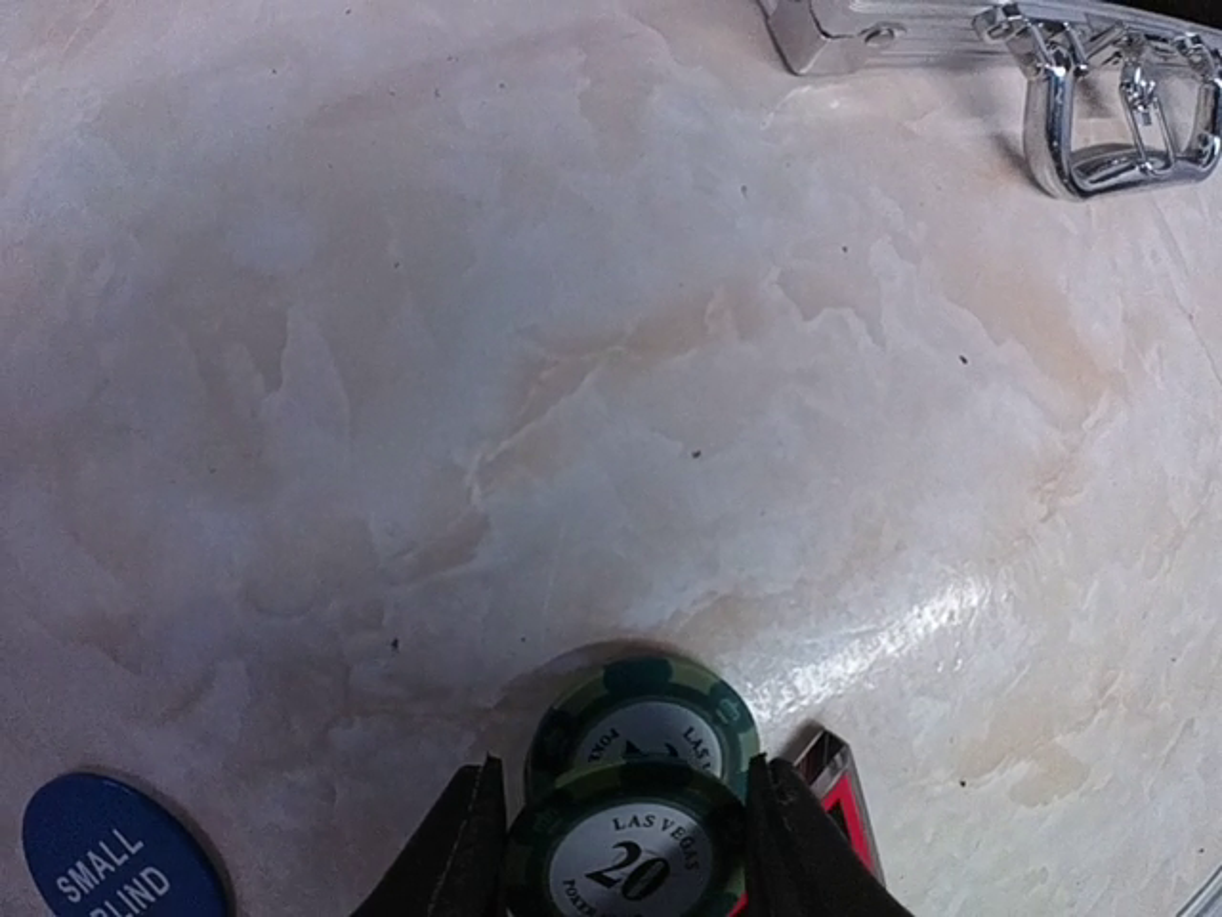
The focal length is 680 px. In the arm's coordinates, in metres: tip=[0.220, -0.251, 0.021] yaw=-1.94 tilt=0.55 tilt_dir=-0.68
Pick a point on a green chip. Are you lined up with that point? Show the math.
Green chip: pixel (631, 839)
Where the gripper would land: (621, 793)
Offset right in the picture ≈ -0.002 m
Offset up in the picture ≈ 0.002 m
Picture right, in the arm's axes = (cos(yaw), sin(yaw)) = (cos(-1.94), sin(-1.94)) = (-0.361, -0.933)
Picture up, in the arm's axes = (-sin(yaw), cos(yaw)) = (0.933, -0.361)
Move = offset right * picture right + offset up * picture up = -0.002 * (-0.361, -0.933) + 0.002 * (0.933, -0.361) = (0.003, 0.001) m
Target = tip + move = (0.220, -0.251) + (0.003, 0.001) = (0.223, -0.250) m
Length of the move = sqrt(0.003^2 + 0.001^2) = 0.003 m
Lined up (within 0.02 m)? 0.003 < 0.02, so yes
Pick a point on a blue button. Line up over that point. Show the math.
Blue button: pixel (107, 854)
Where the gripper would land: (621, 793)
Offset right in the picture ≈ -0.098 m
Offset up in the picture ≈ -0.023 m
Picture right, in the arm's axes = (cos(yaw), sin(yaw)) = (cos(-1.94), sin(-1.94)) = (-0.361, -0.933)
Picture up, in the arm's axes = (-sin(yaw), cos(yaw)) = (0.933, -0.361)
Move = offset right * picture right + offset up * picture up = -0.098 * (-0.361, -0.933) + (-0.023) * (0.933, -0.361) = (0.014, 0.100) m
Target = tip + move = (0.220, -0.251) + (0.014, 0.100) = (0.234, -0.151) m
Length of the move = sqrt(0.014^2 + 0.100^2) = 0.101 m
Lined up before the move (within 0.02 m)? 0.101 >= 0.02, so no
